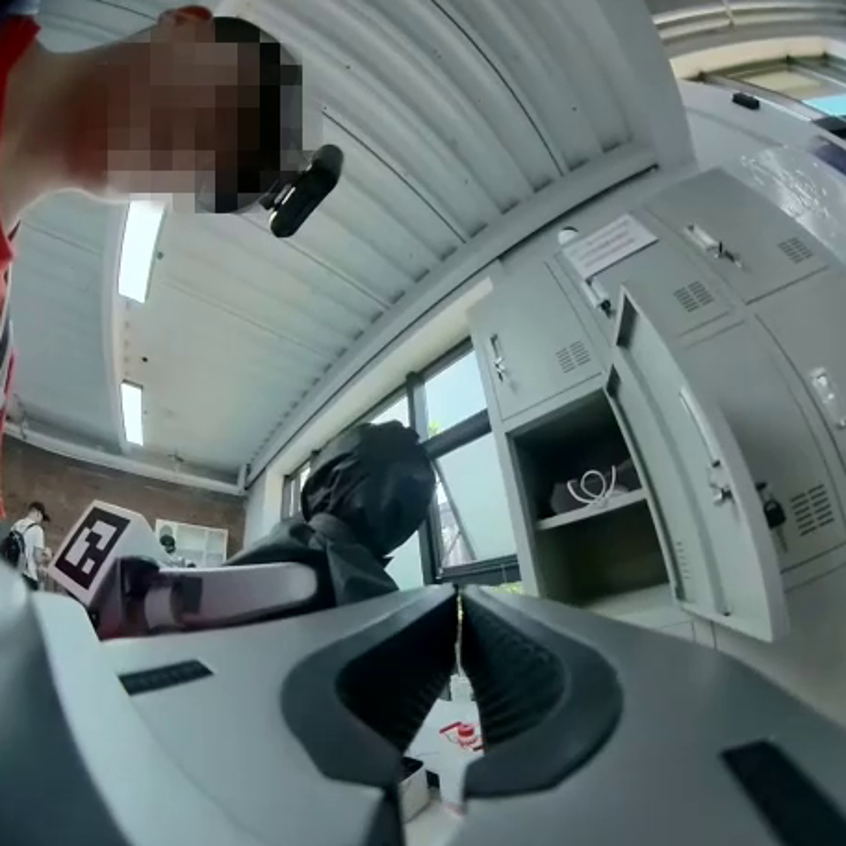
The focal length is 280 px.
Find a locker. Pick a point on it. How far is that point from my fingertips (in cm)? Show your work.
Where the fingertips would meet: at (444, 576), depth ≈ 10.7 cm
Locker: at (527, 334), depth ≈ 67.4 cm
Ahead = object depth - fingertip depth = 67.4 - 10.7 = 56.7 cm
Right of the fingertips ≈ 17.4 cm
Down from the fingertips ≈ -33.2 cm
Distance = sqrt(ahead^2 + right^2 + down^2) = sqrt(56.7^2 + 17.4^2 + (-33.2)^2) = 68.0 cm
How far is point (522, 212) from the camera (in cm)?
136.7
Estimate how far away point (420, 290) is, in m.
1.762
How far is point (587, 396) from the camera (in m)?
0.546
